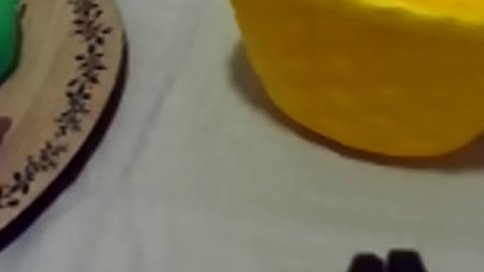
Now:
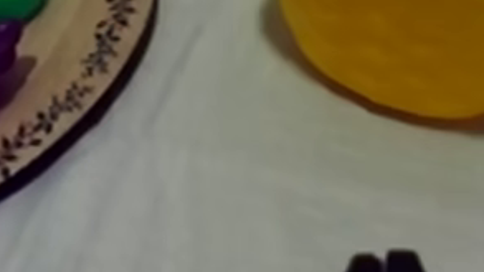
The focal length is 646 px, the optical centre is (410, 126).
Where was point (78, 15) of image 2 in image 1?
[49, 74]
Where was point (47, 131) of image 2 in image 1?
[24, 191]
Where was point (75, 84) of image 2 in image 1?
[49, 144]
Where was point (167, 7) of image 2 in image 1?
[137, 62]
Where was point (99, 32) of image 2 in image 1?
[71, 90]
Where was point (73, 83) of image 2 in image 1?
[47, 142]
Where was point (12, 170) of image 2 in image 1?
out of view
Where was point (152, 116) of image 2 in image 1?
[127, 171]
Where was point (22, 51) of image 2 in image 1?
out of view
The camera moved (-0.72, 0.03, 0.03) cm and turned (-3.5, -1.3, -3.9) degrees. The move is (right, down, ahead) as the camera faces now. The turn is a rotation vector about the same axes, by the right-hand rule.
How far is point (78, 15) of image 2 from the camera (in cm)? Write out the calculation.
Match in image 1: (49, 74)
Lens distortion: too large to triangulate
Depth by eye ≈ 34.6 cm
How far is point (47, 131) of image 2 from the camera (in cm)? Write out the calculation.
Match in image 1: (24, 191)
Lens distortion: too large to triangulate
Depth by eye ≈ 28.5 cm
